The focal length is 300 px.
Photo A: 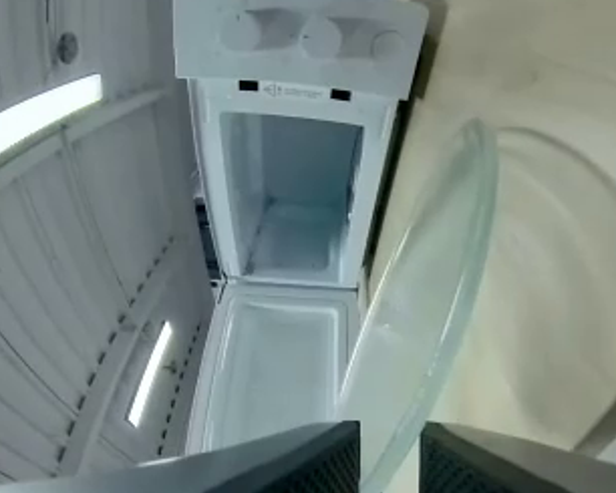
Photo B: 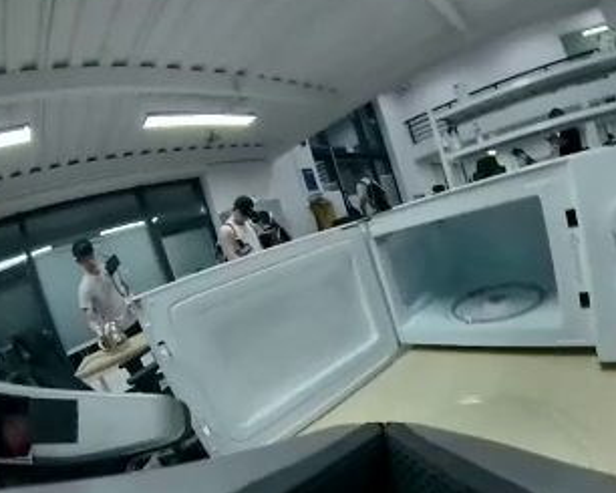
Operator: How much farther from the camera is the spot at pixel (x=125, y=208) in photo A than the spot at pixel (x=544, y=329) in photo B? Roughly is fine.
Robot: 2.72 meters
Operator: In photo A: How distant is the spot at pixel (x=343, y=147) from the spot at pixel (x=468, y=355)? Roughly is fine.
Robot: 0.51 meters
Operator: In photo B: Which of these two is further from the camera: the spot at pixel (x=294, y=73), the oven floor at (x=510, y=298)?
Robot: the spot at pixel (x=294, y=73)
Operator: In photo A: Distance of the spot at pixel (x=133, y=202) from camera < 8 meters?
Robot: yes
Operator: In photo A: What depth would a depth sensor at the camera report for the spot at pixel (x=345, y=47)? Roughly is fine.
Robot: 0.26 meters
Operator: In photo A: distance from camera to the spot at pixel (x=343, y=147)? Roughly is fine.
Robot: 0.60 meters
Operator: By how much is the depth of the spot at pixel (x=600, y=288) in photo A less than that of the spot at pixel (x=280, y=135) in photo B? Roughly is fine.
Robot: 4.76 meters
